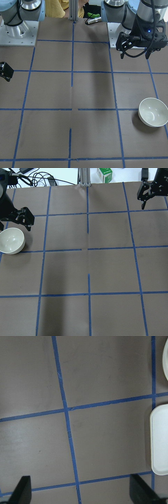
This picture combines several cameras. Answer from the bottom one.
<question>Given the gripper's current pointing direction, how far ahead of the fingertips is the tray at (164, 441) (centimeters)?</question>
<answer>I'd say 31 cm.</answer>
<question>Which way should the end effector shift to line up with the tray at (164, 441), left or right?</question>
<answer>That's right.</answer>
